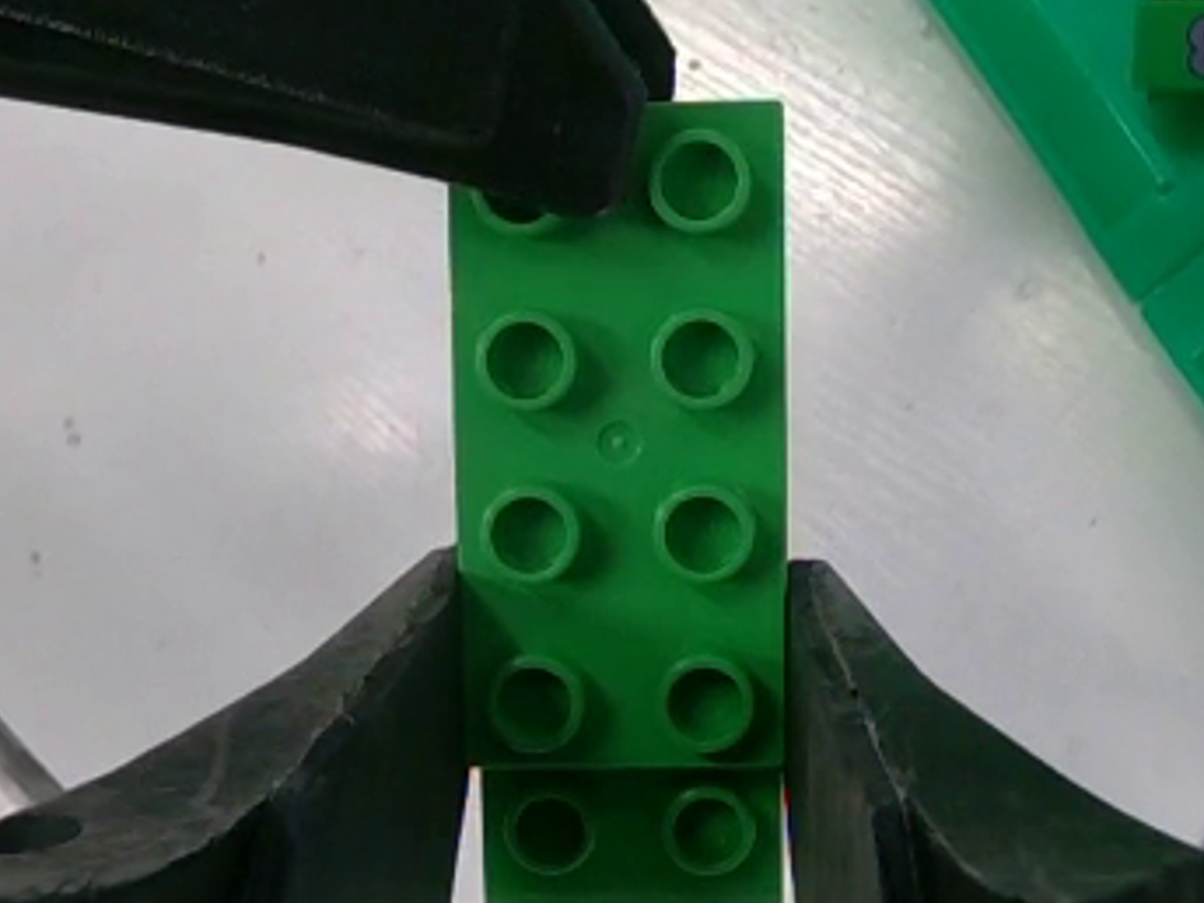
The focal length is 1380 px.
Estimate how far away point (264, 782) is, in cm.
8.5
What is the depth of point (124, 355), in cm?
41.7
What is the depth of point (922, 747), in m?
0.09
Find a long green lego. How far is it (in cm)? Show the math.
Location: (617, 376)
Edge pixels: (457, 538), (786, 532)
Apparent span = √((786 - 457)² + (538 - 532)²) = 329 px
True span ≈ 3.0 cm
Distance = focal length × true span / apparent span = 1380 × 3.0 / 329 = 12.6 cm
